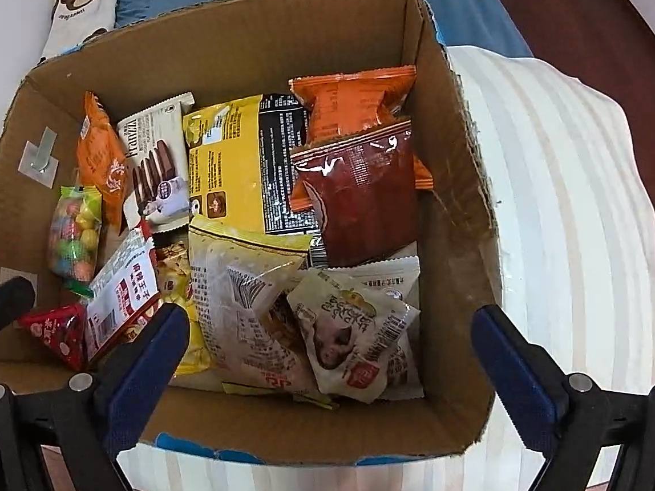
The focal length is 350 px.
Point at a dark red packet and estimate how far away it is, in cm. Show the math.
Position in the image: (358, 178)
Endpoints: (314, 211), (414, 182)
Size in the image = √((414 - 314)² + (211 - 182)²) = 104 px
True size ≈ 6.5 cm
Distance from the camera = focal length · true size / size in the image = 350 · 6.5 / 104 = 21.9 cm
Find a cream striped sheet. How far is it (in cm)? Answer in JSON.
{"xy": [586, 292], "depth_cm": 22.9}
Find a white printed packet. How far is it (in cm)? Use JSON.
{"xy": [352, 328], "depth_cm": 18.1}
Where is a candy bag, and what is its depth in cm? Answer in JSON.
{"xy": [101, 155], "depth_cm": 25.9}
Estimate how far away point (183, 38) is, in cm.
23.1
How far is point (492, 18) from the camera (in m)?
0.758
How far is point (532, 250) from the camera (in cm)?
24.7
